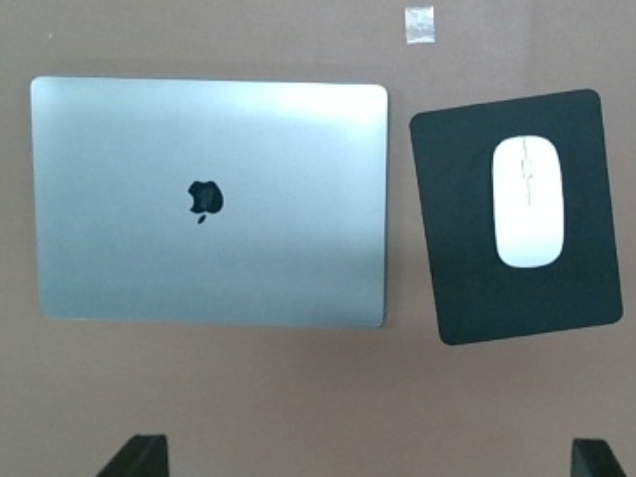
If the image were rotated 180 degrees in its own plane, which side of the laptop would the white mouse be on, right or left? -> left
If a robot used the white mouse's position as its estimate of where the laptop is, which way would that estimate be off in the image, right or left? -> right
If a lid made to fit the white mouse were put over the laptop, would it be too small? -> yes
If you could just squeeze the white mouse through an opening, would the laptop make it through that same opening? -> no
